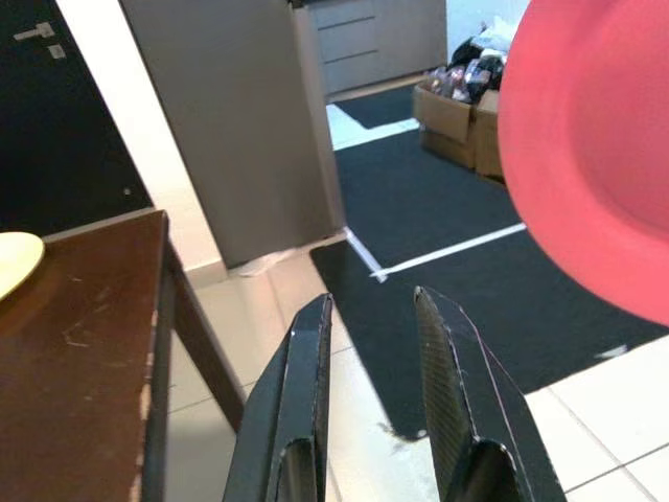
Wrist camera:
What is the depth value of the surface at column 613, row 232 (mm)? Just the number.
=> 239
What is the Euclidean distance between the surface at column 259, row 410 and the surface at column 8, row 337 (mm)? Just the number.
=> 448
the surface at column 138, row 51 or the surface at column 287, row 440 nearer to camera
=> surface at column 287, row 440
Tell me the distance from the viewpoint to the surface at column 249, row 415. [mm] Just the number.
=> 72
